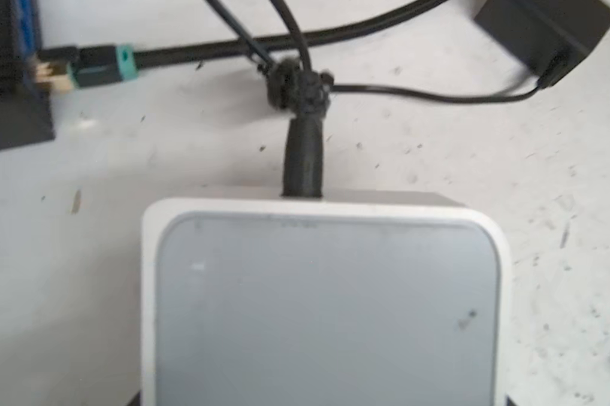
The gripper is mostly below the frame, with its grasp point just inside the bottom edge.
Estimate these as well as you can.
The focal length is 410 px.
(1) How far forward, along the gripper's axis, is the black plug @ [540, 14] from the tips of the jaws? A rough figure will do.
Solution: 12 cm.
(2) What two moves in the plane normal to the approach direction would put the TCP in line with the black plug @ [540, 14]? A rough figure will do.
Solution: 10 cm to the right; 6 cm up.
